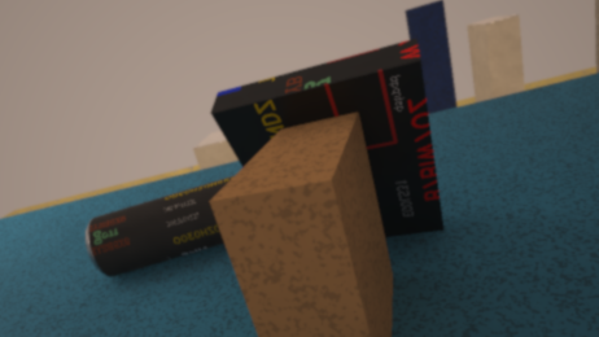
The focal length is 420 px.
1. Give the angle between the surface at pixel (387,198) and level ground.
64 deg
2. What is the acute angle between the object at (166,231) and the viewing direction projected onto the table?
86 deg
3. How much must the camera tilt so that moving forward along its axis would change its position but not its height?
16 deg
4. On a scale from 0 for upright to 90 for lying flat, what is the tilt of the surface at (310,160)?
90 deg
